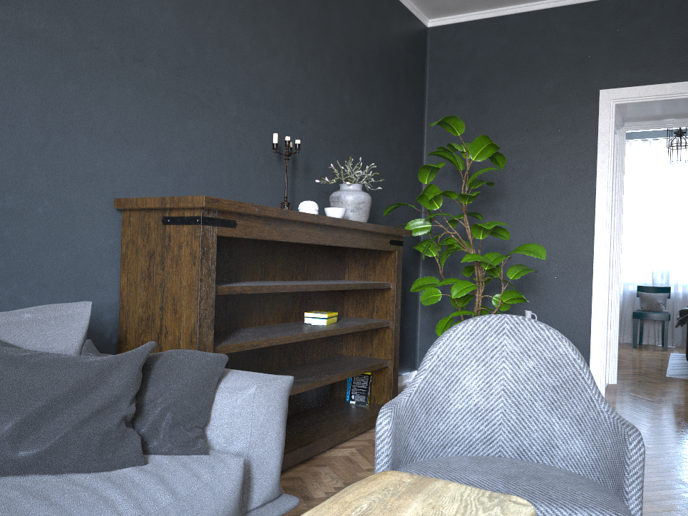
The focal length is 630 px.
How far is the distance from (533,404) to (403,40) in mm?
3717

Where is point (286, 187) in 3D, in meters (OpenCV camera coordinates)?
(-0.30, -0.37, 3.26)

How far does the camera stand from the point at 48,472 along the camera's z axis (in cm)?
146

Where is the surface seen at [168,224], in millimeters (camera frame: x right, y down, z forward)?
(-651, -125, 2344)

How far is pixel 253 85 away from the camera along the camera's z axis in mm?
3224

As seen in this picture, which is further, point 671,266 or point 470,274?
point 671,266

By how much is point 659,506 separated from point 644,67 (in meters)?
3.19

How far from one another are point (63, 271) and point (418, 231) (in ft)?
7.94

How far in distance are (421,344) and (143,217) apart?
130 inches

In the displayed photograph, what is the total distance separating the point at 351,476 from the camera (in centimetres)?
280

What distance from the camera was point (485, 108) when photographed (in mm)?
5062

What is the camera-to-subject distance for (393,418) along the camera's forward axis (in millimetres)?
1644

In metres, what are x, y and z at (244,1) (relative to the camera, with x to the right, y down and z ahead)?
(-0.49, -1.27, 3.14)

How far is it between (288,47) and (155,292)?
1.76 meters

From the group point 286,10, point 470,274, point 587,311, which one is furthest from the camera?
point 587,311

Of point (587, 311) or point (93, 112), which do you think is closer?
point (93, 112)

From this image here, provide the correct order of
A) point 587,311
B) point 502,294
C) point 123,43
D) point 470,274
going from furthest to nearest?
point 587,311 → point 470,274 → point 502,294 → point 123,43

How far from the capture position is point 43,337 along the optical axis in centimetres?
180

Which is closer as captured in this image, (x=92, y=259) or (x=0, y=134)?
(x=0, y=134)

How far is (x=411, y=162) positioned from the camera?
509 centimetres

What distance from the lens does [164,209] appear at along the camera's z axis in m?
2.36

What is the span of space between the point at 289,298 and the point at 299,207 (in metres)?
0.53

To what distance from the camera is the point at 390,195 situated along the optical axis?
15.5 ft
